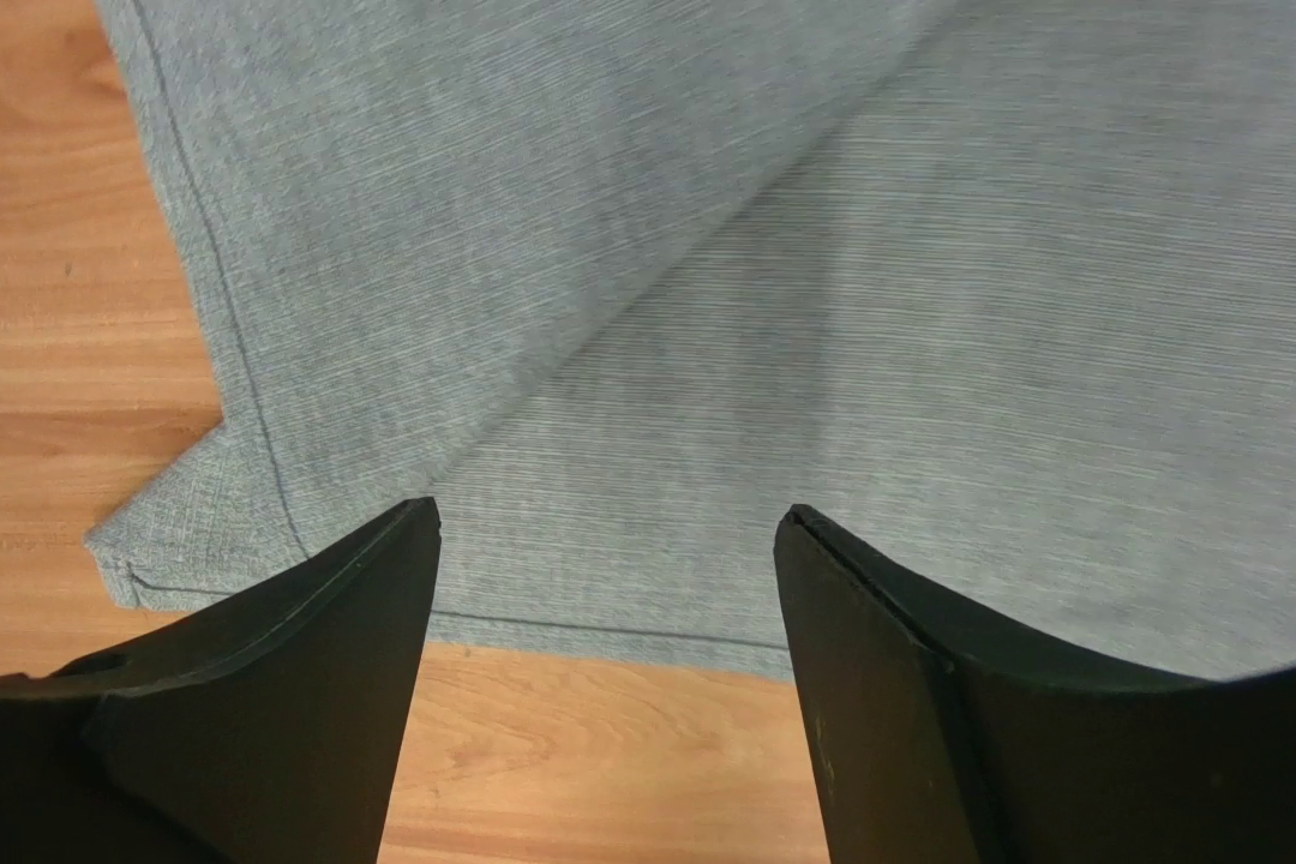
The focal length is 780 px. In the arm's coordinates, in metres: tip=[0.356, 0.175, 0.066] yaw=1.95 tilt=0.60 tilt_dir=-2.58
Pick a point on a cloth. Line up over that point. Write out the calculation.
Cloth: pixel (1003, 340)
Going straight down, the gripper lands at: (631, 439)
Error right in the picture ≈ 0.087 m
Error up in the picture ≈ 0.028 m
Picture right, in the arm's axes = (cos(yaw), sin(yaw)) = (cos(1.95), sin(1.95)) = (-0.370, 0.929)
Picture up, in the arm's axes = (-sin(yaw), cos(yaw)) = (-0.929, -0.370)
Move = error right * picture right + error up * picture up = 0.087 * (-0.370, 0.929) + 0.028 * (-0.929, -0.370) = (-0.058, 0.070) m
Target = tip + move = (0.356, 0.175) + (-0.058, 0.070) = (0.298, 0.245) m
Distance to move = sqrt((-0.058)^2 + 0.070^2) = 0.091 m
Lined up to begin with (within 0.02 m)? 0.091 >= 0.02, so no
